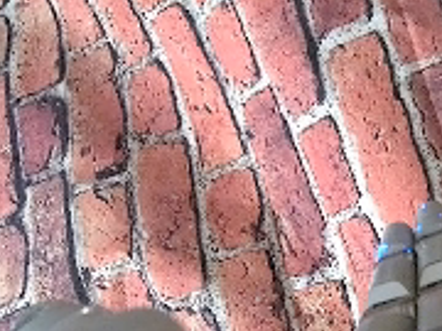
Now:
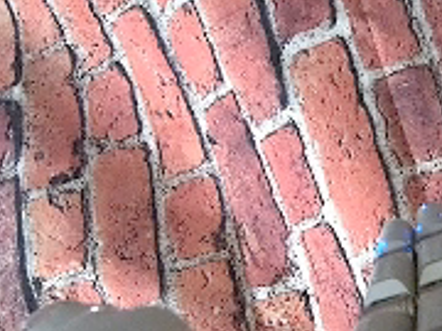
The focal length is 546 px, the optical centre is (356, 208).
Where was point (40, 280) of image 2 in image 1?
[89, 270]
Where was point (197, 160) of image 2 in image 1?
[235, 153]
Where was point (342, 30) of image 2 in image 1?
[378, 25]
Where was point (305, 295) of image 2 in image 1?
[342, 284]
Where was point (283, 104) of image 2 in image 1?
[320, 98]
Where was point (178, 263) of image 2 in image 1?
[219, 253]
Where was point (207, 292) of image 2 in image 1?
[247, 282]
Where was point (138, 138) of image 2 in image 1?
[178, 133]
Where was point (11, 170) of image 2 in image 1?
[57, 165]
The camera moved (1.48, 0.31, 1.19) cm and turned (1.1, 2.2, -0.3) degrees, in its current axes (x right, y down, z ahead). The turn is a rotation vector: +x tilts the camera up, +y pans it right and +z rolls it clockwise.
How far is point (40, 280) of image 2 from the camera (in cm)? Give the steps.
In image 1: (89, 270)
Lens distortion: small, but non-square pixels can throw off triangulation
Depth: about 55.2 cm
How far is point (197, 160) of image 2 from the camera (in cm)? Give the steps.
In image 1: (235, 153)
Lens distortion: small, but non-square pixels can throw off triangulation
Depth: about 59.6 cm
